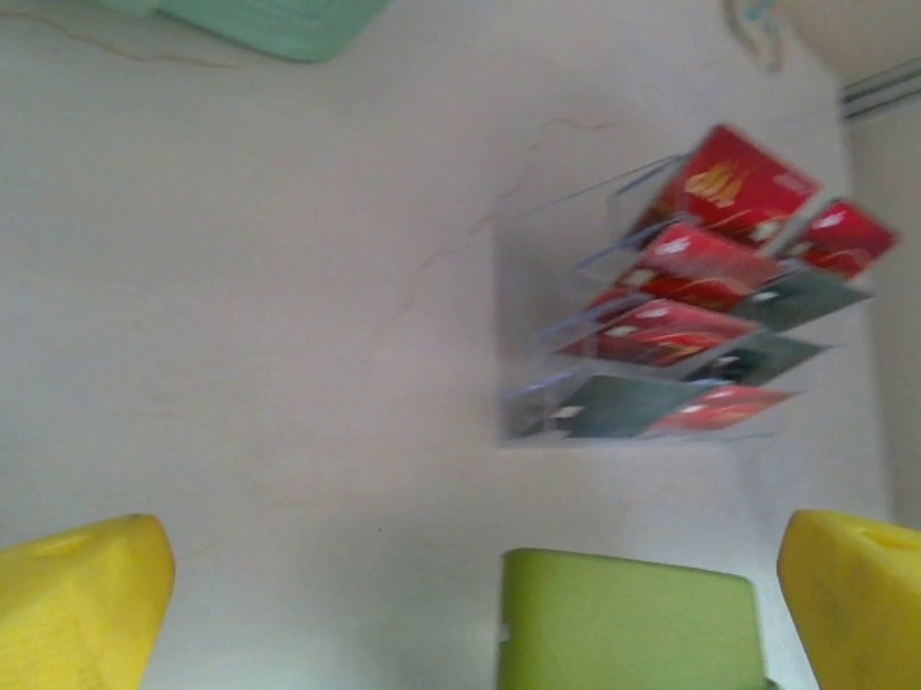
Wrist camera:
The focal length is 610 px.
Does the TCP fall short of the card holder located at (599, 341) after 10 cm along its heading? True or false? true
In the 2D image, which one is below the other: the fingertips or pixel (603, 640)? pixel (603, 640)
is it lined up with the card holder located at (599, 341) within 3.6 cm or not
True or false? false
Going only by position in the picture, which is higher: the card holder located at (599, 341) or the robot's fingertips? the card holder located at (599, 341)
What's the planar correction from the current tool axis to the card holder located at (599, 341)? right: 5.5 cm and down: 5.0 cm
